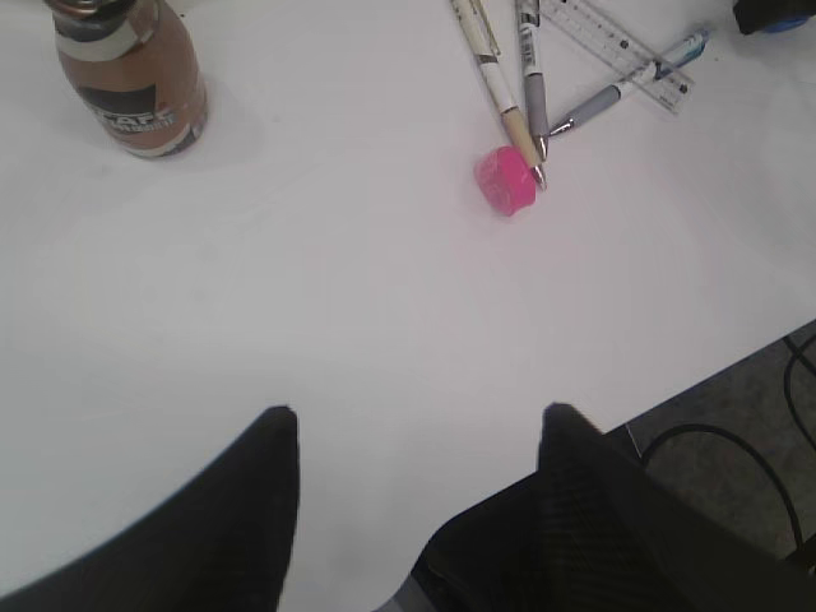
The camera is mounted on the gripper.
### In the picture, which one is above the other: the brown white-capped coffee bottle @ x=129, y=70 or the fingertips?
The brown white-capped coffee bottle @ x=129, y=70 appears above the fingertips in the picture.

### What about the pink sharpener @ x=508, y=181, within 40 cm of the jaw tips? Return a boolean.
true

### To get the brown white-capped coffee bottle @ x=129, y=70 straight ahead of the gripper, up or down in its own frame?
It's up in the gripper's frame.

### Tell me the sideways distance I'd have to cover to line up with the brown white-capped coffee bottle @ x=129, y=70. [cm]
Looks like 12.0 cm to the left.

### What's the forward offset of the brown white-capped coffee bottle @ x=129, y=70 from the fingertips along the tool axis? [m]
Roughly 0.175 m.

